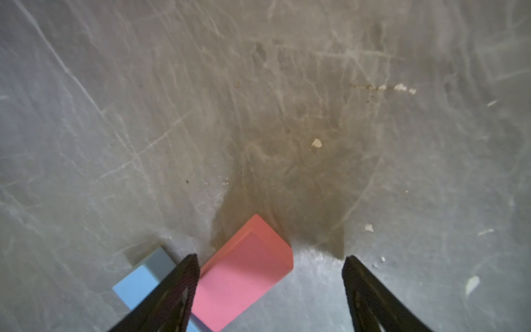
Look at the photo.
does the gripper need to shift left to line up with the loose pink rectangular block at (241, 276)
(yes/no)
Yes
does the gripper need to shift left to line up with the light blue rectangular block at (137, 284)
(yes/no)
Yes
